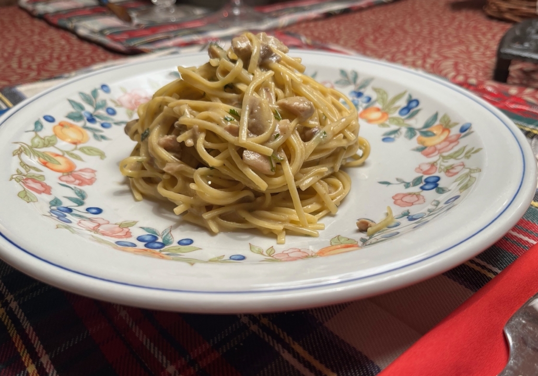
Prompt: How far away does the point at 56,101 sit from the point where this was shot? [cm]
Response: Somewhere near 35.0 cm.

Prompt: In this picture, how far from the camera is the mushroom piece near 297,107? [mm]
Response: Looks like 305 mm.

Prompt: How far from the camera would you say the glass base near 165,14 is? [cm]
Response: The glass base near 165,14 sits about 69.5 cm away.

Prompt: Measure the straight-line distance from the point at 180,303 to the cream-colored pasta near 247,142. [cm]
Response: I get 9.9 cm.

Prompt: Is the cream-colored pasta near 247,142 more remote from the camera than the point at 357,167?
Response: nope

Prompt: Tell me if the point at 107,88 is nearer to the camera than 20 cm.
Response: nope

